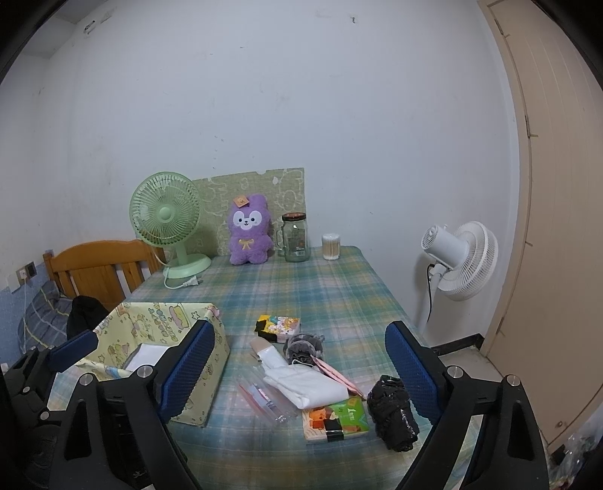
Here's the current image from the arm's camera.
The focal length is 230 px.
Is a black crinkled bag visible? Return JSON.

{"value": true}

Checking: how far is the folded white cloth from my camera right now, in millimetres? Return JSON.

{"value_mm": 242}

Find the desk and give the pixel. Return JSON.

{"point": [332, 287]}

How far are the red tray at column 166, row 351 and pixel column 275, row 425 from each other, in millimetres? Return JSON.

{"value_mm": null}

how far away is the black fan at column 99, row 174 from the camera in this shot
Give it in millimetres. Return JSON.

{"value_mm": null}

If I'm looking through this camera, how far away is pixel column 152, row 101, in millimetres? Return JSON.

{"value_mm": 596}

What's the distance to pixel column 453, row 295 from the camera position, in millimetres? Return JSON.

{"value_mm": 660}

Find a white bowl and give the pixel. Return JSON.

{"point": null}

